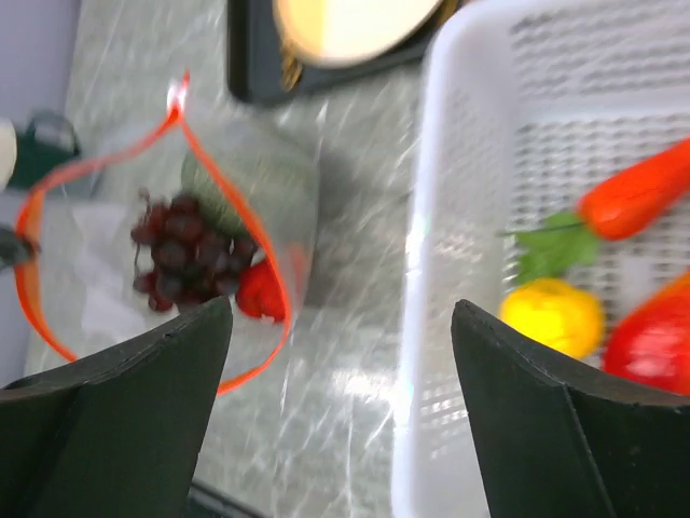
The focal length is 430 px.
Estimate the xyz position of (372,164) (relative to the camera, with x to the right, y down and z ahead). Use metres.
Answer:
(0.018, -0.088, 0.406)

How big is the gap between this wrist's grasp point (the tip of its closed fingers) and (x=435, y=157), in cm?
15.5

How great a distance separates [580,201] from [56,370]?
307mm

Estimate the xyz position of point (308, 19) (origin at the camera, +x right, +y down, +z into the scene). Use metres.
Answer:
(-0.047, -0.250, 0.445)

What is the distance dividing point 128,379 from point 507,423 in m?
0.081

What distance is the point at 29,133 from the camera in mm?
529

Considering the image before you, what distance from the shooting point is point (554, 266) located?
0.307m

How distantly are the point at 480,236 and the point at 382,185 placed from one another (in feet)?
0.393

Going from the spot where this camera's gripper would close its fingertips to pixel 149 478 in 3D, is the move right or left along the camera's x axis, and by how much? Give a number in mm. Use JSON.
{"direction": "left", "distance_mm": 40}

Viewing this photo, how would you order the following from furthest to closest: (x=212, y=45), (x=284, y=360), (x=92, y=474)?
(x=212, y=45)
(x=284, y=360)
(x=92, y=474)

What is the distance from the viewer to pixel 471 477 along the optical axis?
0.306m

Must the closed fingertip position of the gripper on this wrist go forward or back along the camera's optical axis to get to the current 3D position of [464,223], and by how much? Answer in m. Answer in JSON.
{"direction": "forward", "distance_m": 0.146}

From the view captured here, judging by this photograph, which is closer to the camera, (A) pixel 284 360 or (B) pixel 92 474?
(B) pixel 92 474

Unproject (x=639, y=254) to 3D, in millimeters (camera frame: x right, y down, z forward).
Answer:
(201, -2, 294)

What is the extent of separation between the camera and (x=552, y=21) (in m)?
0.254

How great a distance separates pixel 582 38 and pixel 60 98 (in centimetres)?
78.5

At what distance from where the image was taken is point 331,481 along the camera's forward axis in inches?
15.68

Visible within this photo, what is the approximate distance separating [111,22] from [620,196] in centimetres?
72.5

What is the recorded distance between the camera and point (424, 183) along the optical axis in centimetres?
26.7

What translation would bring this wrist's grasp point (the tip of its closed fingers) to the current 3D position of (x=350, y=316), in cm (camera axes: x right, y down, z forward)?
(0.3, 3.8, 25.3)

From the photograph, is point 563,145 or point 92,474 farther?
point 563,145

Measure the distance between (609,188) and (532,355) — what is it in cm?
23.3

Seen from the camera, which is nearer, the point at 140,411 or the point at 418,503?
the point at 140,411

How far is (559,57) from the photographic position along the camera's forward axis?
0.918 ft

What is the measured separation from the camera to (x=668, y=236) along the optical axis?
11.30 inches

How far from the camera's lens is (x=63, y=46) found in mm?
701

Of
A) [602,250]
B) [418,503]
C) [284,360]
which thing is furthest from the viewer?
[284,360]
